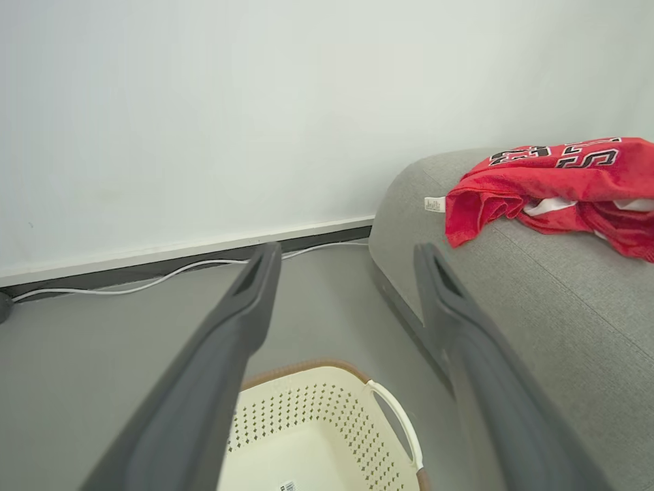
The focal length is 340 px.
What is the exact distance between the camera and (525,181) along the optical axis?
0.400m

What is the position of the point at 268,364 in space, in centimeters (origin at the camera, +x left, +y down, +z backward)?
(9.5, 19.5, -55.3)

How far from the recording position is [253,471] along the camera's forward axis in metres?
0.439

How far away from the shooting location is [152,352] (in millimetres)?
535

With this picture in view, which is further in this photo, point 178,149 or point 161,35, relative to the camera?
point 178,149

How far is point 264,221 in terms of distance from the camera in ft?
2.269

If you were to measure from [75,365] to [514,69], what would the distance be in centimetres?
98.4

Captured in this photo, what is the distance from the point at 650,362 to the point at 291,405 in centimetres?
40.5

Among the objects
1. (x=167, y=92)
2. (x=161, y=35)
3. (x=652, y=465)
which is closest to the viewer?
(x=652, y=465)

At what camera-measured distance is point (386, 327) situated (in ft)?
2.126

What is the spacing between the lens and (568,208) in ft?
1.283

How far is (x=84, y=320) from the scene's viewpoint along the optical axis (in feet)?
1.812

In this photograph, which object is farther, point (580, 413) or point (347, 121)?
point (347, 121)

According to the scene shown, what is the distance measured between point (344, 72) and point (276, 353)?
491 millimetres

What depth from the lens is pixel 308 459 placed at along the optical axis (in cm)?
46.2

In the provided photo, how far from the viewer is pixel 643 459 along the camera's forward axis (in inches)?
12.04

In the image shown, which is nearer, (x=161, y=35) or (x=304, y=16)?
(x=161, y=35)

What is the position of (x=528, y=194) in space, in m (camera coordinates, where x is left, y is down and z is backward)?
(-0.255, -0.064, -0.411)

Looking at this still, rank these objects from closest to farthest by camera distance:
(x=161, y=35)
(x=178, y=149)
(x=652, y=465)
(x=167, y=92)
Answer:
(x=652, y=465) → (x=161, y=35) → (x=167, y=92) → (x=178, y=149)

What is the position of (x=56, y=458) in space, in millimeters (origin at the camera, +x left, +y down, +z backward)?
(336, 265, -408)

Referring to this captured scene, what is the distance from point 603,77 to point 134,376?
126.8cm

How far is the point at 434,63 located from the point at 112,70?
1.756 feet

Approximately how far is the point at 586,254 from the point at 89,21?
0.651 meters
